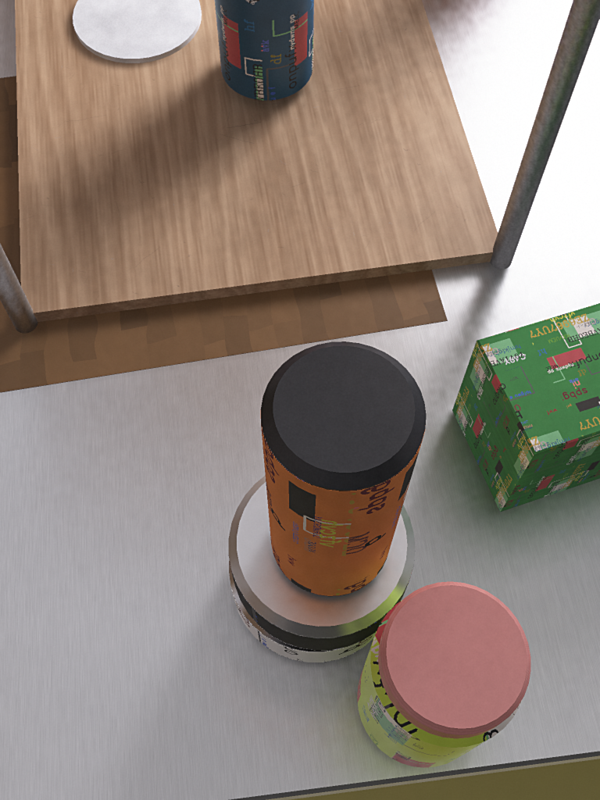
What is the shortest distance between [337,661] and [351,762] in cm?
4.7

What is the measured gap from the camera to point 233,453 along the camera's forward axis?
495mm

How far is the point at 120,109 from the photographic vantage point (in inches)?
23.58

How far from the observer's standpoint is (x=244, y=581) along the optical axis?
0.391 metres

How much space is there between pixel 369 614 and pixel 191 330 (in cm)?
22.1

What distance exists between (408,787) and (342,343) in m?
0.883

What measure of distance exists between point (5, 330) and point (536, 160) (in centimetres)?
31.9

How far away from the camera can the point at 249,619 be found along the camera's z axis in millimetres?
421

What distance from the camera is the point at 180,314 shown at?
1.759ft

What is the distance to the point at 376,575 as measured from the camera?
392 mm

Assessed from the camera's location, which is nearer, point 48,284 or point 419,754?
point 419,754

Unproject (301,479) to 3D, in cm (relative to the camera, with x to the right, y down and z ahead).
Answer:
(0.1, 2.4, 27.3)

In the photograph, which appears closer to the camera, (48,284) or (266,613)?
(266,613)

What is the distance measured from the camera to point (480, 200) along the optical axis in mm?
564

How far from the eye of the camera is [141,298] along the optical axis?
1.737ft

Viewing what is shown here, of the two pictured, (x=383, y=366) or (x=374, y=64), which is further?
(x=374, y=64)

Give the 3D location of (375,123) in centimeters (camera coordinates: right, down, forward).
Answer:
(5.1, -18.5, 59.4)

